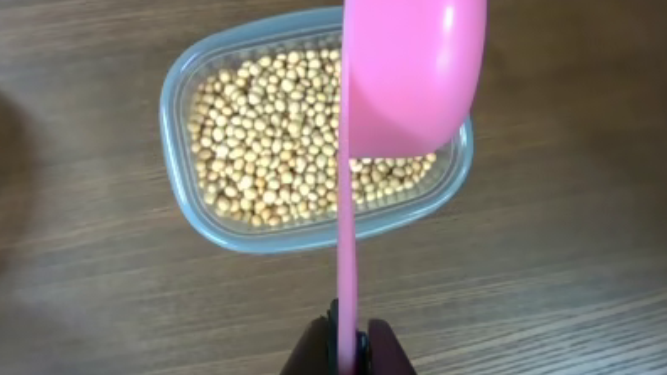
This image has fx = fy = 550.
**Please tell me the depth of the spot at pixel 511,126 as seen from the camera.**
About 37.2 cm

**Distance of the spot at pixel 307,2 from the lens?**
About 35.3 cm

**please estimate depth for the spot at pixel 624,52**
About 38.0 cm

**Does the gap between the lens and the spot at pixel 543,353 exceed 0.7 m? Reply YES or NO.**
NO

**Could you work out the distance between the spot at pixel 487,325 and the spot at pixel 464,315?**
About 1.8 cm

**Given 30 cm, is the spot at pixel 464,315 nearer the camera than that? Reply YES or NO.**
NO

